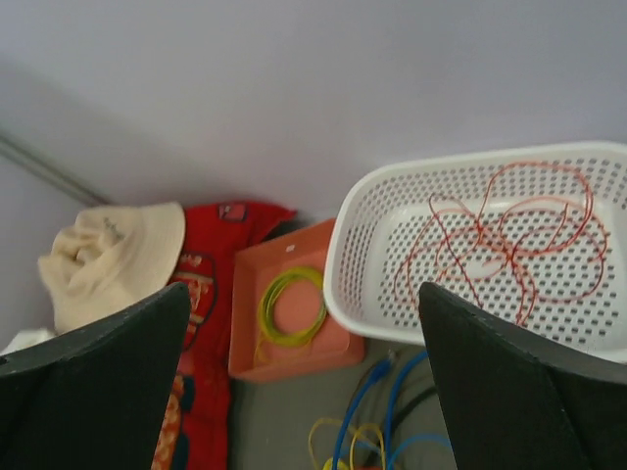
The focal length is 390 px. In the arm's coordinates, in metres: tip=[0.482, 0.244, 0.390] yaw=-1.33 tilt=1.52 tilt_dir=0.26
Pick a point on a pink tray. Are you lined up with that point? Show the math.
Pink tray: at (297, 317)
Going straight down, the gripper lands at: (465, 437)
Error right in the image ≈ -0.205 m
Error up in the image ≈ 0.181 m
Image right, in the arm's axes = (cos(yaw), sin(yaw)) = (cos(-1.33), sin(-1.33)) = (0.238, -0.971)
Image up, in the arm's axes = (-sin(yaw), cos(yaw)) = (0.971, 0.238)
Move = error right × image right + error up × image up = -0.205 × (0.238, -0.971) + 0.181 × (0.971, 0.238) = (0.127, 0.242) m
New position = tip + move = (0.482, 0.244) + (0.127, 0.242) = (0.609, 0.486) m
Length of the move = √(0.127² + 0.242²) = 0.273 m
Lined up (within 0.02 m)? 0.273 ≥ 0.02, so no
